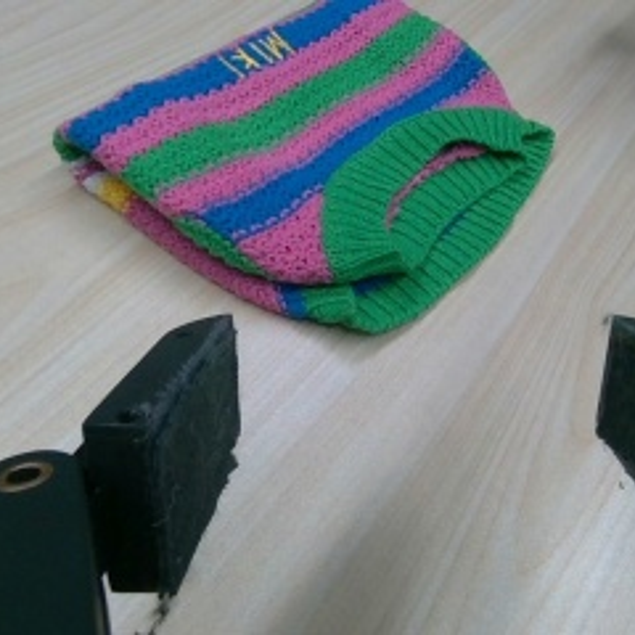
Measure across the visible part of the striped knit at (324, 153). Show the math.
True size ~ 12.8 cm
Edge pixels: (203, 59), (471, 266)
Apparent size = sqrt((471 - 203)**2 + (266 - 59)**2) = 339 px
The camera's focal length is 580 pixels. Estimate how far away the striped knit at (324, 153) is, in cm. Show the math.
Depth = focal length * true size / apparent size = 580 * 12.8 / 339 = 21.9 cm
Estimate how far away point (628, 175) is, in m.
0.254
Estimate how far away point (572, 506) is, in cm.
16.0
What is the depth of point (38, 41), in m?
0.262
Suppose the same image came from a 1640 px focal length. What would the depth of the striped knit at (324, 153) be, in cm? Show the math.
Depth = focal length * true size / apparent size = 1640 * 12.8 / 339 = 61.9 cm
